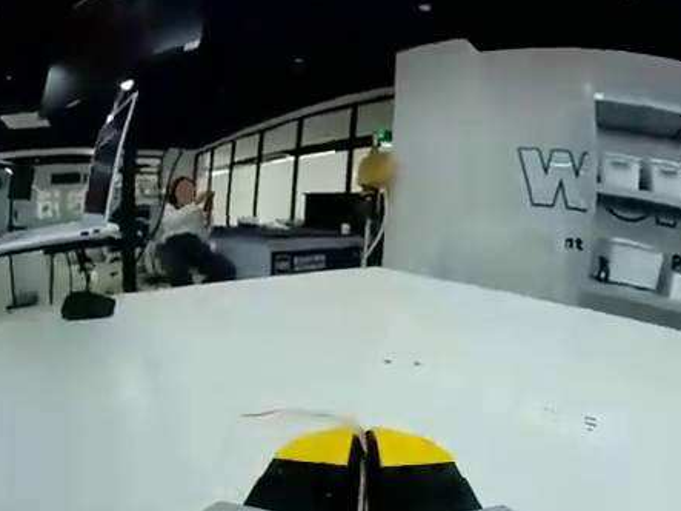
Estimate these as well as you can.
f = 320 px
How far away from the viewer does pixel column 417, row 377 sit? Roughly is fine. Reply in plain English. Along the camera's viewing axis, pixel column 417, row 377 is 32 cm out.
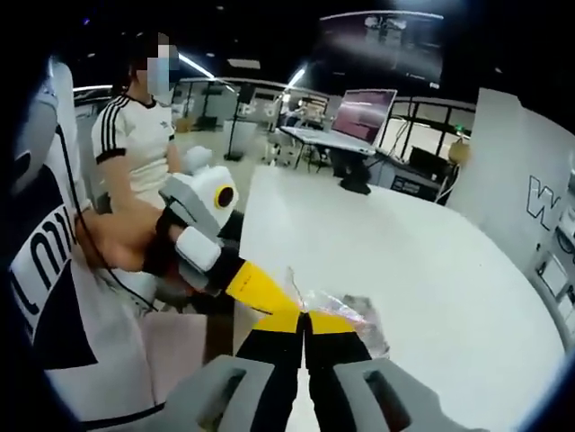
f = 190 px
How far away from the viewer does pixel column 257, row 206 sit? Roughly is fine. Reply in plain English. Along the camera's viewing axis, pixel column 257, row 206 is 35 cm out.
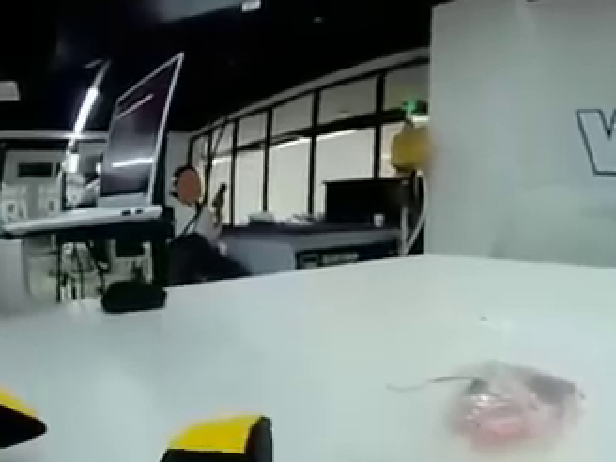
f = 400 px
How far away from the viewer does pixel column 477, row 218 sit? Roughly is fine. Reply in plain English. Along the camera's viewing axis, pixel column 477, row 218 is 252 cm out.
